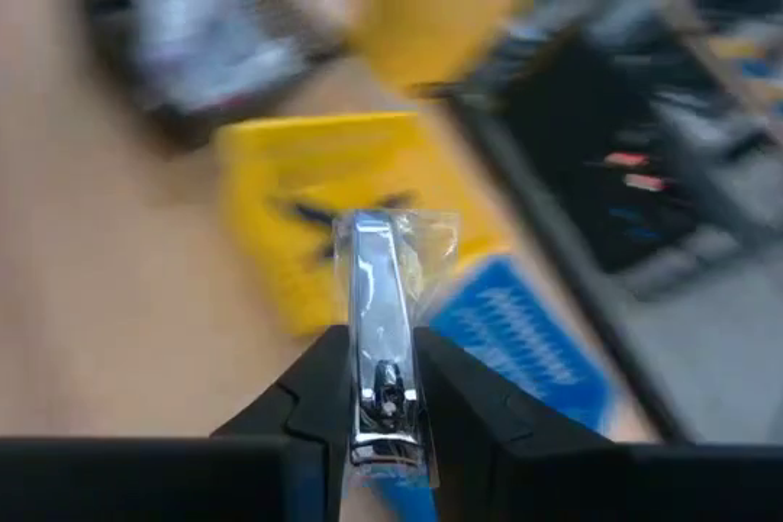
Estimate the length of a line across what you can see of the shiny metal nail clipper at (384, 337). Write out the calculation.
True size ≈ 1.2 cm
Endpoints: (353, 337), (411, 337)
Apparent size = 411 − 353 = 58 px
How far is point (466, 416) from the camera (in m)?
0.072
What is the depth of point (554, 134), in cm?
236.9
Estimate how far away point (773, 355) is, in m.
2.856
